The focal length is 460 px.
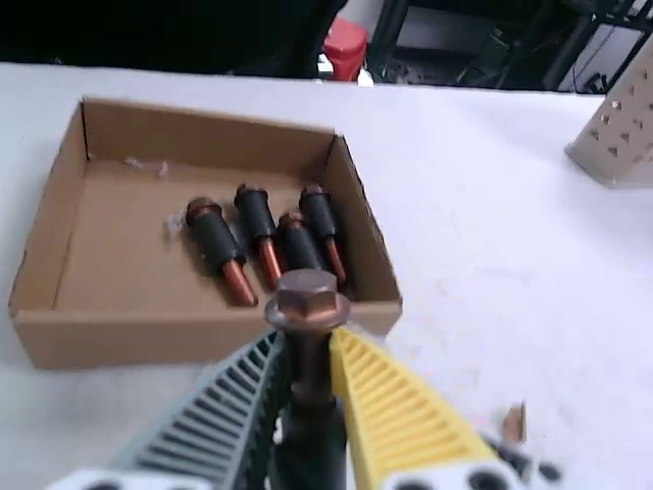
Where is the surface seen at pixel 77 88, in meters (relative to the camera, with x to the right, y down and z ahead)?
(-0.205, -0.129, 0.381)

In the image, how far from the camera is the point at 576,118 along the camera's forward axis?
568 millimetres

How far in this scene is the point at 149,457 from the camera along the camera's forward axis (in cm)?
8.1

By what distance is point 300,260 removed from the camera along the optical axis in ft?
0.948

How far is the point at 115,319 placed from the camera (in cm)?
20.1

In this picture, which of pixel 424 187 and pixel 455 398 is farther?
pixel 424 187

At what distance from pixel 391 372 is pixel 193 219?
0.223m

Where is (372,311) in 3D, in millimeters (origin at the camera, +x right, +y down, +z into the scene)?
(24, 35, 241)

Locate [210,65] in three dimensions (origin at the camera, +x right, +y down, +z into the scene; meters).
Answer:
(-0.141, -0.219, 0.565)

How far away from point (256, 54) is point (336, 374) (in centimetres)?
54.7

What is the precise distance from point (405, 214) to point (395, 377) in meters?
0.257

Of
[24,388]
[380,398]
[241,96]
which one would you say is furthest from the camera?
[241,96]

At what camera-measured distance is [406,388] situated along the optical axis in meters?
0.098

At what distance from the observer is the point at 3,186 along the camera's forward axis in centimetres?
28.6

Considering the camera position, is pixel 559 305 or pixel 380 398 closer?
pixel 380 398

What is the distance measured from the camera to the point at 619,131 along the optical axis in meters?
0.436

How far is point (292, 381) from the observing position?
0.122 metres

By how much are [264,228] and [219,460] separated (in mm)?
225

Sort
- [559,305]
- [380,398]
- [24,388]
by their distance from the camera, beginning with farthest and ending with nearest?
[559,305], [24,388], [380,398]

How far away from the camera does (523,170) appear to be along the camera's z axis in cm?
44.0

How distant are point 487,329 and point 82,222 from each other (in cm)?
25.8

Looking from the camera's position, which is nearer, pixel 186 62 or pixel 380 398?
pixel 380 398

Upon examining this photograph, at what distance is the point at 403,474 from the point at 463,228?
11.58 inches
